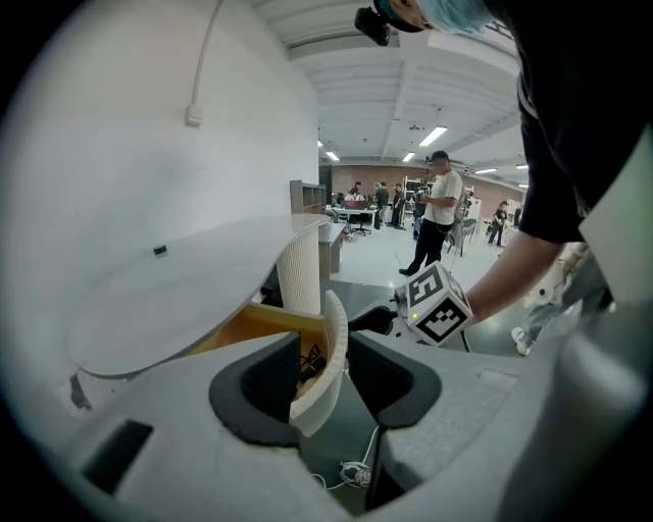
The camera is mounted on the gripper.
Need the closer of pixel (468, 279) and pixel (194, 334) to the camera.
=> pixel (194, 334)
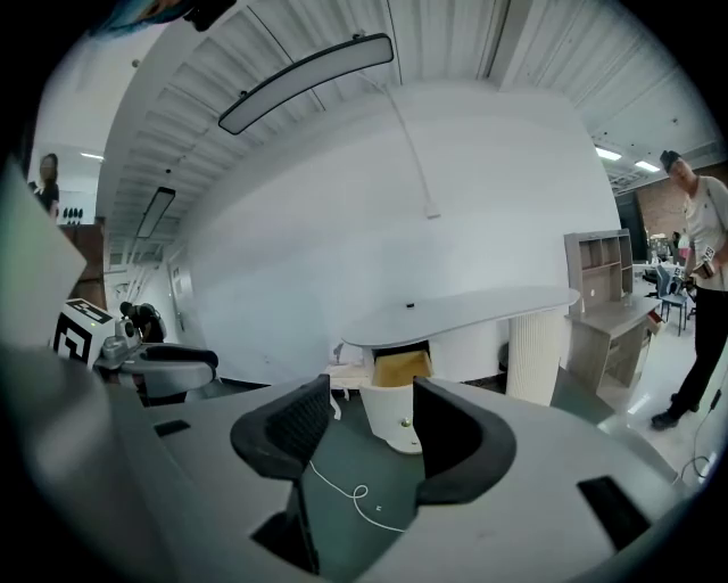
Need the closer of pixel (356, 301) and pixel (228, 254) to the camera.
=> pixel (356, 301)
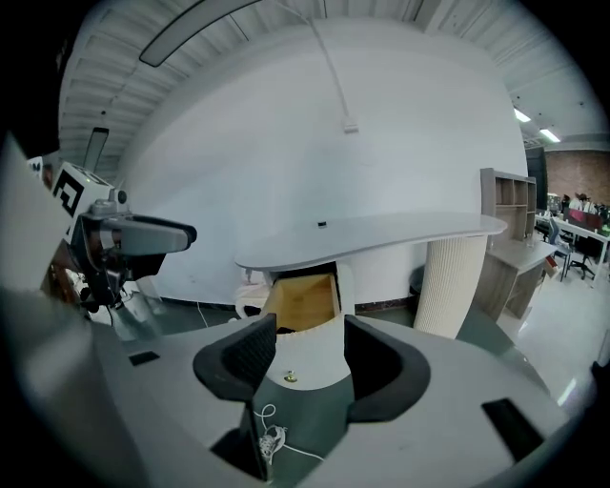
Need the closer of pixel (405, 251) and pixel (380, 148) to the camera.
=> pixel (380, 148)
